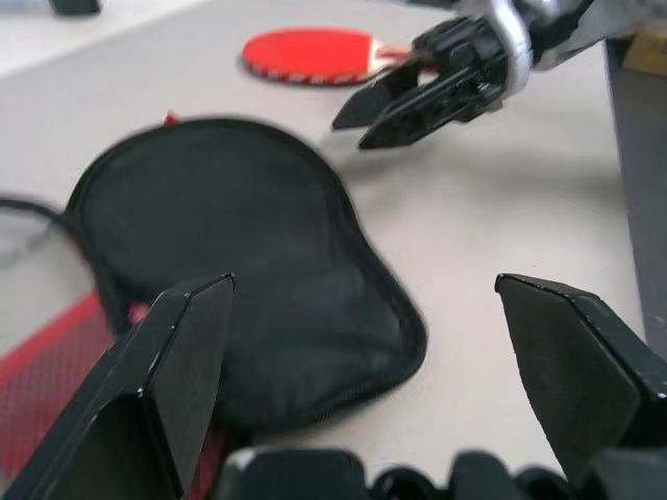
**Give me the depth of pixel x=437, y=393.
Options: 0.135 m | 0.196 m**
0.196 m

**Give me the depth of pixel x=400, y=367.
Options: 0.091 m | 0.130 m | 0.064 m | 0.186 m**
0.186 m

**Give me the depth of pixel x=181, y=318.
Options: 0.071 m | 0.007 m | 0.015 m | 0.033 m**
0.071 m

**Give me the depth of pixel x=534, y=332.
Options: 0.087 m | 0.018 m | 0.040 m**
0.087 m

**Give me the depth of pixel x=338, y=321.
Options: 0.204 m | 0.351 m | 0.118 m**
0.204 m

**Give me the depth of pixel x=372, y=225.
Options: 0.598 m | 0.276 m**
0.276 m

